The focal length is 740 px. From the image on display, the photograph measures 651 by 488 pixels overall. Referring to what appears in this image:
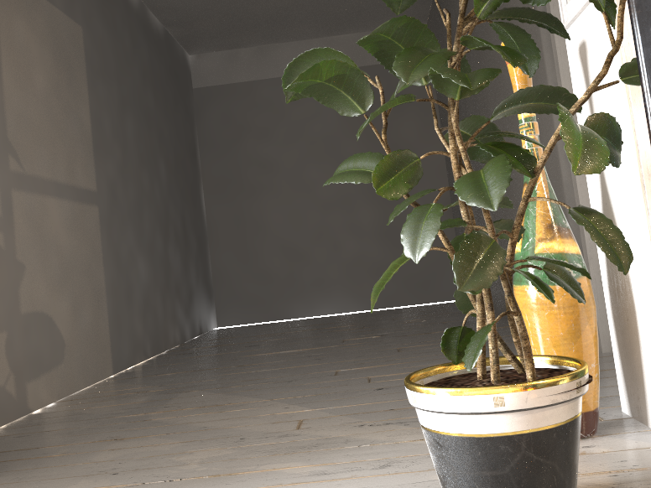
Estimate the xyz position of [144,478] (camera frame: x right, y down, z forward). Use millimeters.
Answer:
(-513, 662, 2155)

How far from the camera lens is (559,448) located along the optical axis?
4.49 feet

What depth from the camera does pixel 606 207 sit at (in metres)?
2.14

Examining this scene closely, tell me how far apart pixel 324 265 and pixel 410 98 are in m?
6.51

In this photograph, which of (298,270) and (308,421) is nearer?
(308,421)

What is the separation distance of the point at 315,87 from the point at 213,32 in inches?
247

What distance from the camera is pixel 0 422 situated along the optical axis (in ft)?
10.9

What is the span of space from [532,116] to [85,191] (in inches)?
128

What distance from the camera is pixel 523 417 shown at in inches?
52.6

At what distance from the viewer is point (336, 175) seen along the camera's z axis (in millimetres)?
1686

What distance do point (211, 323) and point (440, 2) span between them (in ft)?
12.8

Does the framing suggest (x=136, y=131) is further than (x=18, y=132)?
Yes

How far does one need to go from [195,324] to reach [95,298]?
100.0 inches

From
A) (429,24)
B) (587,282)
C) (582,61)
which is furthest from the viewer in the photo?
(429,24)

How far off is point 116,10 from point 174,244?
6.78 feet

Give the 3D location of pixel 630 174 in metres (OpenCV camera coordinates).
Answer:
(0.79, -0.18, 1.92)

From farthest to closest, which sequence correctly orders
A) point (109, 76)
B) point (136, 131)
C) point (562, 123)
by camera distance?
point (136, 131) > point (109, 76) > point (562, 123)

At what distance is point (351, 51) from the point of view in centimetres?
798

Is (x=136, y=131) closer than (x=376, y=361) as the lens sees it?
No

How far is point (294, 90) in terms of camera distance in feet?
4.88

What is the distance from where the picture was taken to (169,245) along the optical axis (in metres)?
6.41

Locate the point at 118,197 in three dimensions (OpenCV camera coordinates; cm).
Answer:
(-145, -33, 520)

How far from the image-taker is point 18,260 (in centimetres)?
361
